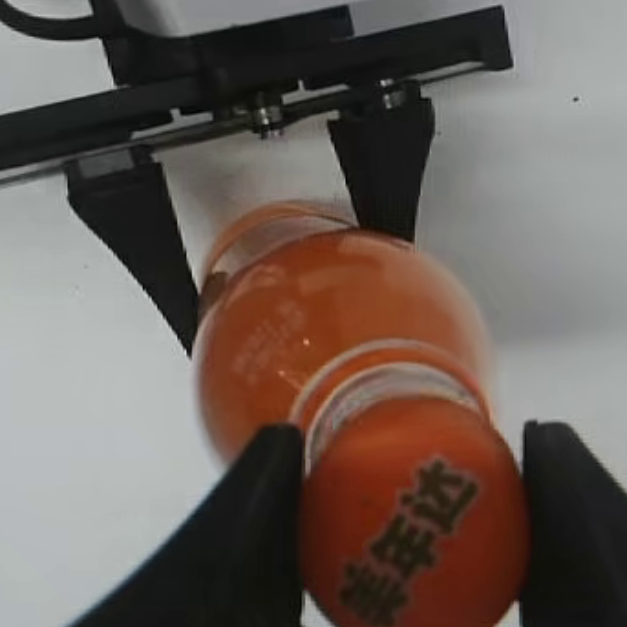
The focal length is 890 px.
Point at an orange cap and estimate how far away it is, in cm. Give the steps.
Location: (414, 525)
Opposite edges: (300, 527), (527, 527)
Size in the image = 527 - 300 = 227 px
Real size ≈ 2.6 cm
Distance from the camera = focal length × real size / size in the image = 890 × 2.6 / 227 = 10.2 cm
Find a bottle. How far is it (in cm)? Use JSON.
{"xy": [340, 333], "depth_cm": 14.8}
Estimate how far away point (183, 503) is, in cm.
35.1
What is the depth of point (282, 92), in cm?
23.1
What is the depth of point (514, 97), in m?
0.359
